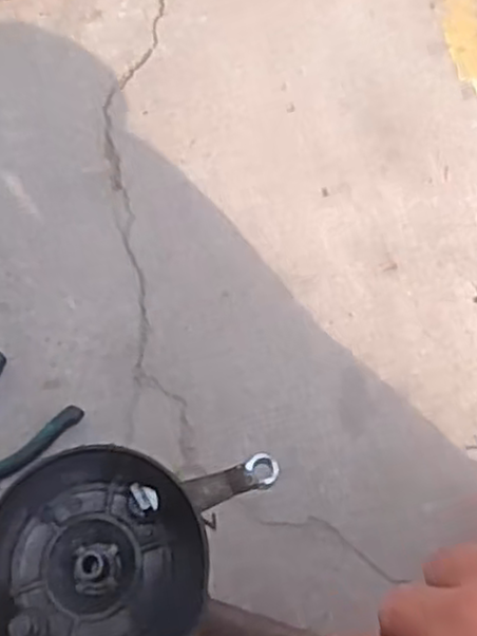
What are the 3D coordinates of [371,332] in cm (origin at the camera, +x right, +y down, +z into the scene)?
(14.2, 1.4, 80.7)

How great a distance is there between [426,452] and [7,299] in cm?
46.6

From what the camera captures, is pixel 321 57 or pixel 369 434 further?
pixel 321 57

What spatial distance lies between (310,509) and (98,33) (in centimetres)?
64.8

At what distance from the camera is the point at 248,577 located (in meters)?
0.711

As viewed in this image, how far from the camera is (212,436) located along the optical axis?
76.8 centimetres

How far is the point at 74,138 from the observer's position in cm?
89.5

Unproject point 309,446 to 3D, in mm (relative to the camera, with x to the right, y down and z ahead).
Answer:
(70, 125, 757)

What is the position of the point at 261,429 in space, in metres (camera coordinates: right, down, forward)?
(0.023, 0.110, 0.768)

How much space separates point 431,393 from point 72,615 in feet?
1.559

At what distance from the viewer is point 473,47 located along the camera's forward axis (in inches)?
37.66

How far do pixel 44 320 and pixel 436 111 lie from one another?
0.533 m

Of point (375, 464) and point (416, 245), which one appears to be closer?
point (375, 464)

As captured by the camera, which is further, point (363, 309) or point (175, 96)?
point (175, 96)

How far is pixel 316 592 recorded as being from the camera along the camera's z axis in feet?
2.339

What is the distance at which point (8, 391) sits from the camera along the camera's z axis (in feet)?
2.539

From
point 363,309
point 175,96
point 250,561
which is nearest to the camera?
point 250,561

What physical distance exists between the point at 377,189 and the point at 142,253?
28.3 centimetres

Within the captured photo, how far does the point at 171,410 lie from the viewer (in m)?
0.777

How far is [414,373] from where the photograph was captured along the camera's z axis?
795 millimetres

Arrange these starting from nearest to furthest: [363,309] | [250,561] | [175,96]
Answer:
1. [250,561]
2. [363,309]
3. [175,96]

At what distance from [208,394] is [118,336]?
114 mm

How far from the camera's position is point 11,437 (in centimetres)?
74.9
